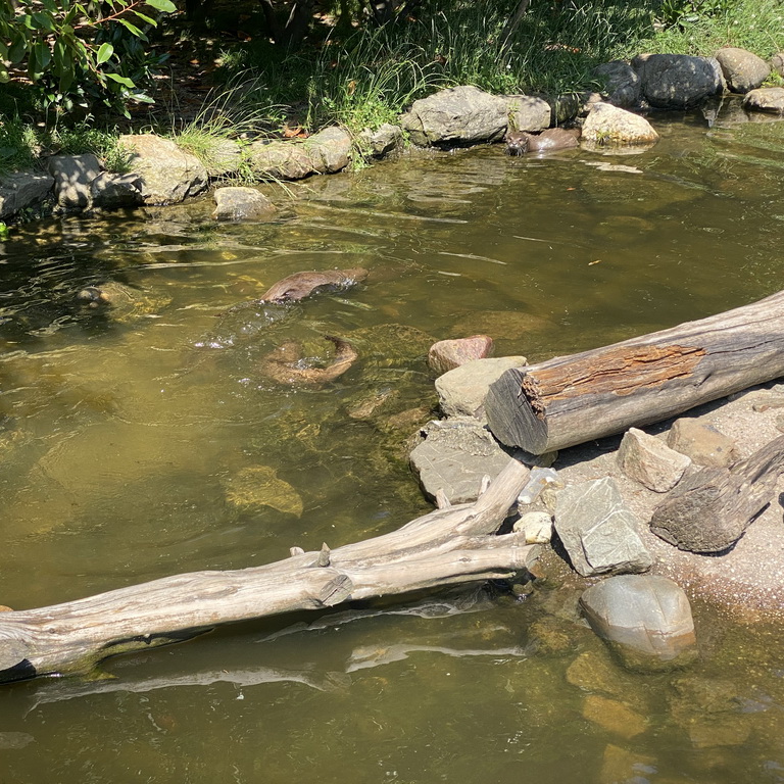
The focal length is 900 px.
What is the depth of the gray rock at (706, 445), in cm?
468.4
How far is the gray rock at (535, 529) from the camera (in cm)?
443.8
